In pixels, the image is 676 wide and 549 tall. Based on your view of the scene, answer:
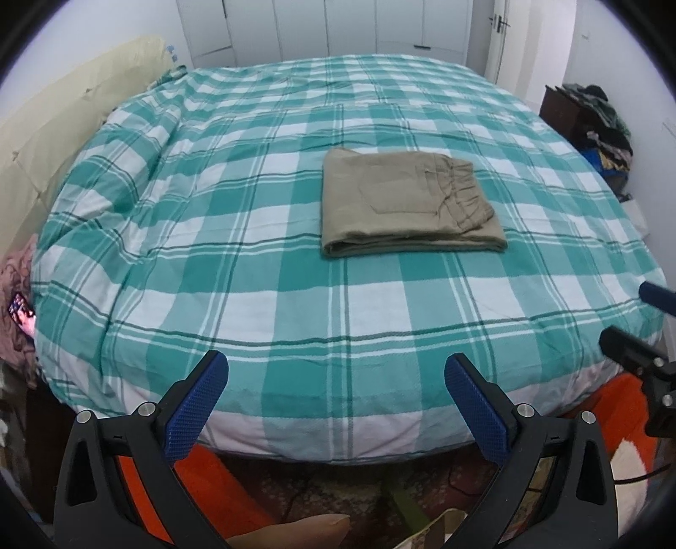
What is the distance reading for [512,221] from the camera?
398 mm

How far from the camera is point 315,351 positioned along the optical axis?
11.76 inches

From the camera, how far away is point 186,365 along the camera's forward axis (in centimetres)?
27.8

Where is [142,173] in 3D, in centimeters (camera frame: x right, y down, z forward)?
(-50.1, -27.5, 50.2)

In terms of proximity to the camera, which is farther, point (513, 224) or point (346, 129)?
point (346, 129)

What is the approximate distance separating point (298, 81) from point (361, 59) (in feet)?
1.637

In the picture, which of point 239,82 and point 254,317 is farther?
point 239,82

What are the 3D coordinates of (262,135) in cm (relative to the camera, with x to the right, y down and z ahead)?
(-19.0, -37.5, 59.0)

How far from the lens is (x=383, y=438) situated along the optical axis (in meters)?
0.249

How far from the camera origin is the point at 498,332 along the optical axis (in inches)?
11.01

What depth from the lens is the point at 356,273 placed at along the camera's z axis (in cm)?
36.1

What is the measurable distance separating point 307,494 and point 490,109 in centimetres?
138.0

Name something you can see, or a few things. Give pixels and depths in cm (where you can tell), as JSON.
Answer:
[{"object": "orange cloth", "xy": [220, 486]}, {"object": "green-and-white checked cover", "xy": [296, 262], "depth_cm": 38.3}]

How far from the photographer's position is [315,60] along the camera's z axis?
1.073 metres

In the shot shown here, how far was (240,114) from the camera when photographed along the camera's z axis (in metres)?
0.707

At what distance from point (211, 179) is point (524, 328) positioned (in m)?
0.654

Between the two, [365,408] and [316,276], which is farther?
[316,276]

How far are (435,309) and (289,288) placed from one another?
0.650 ft
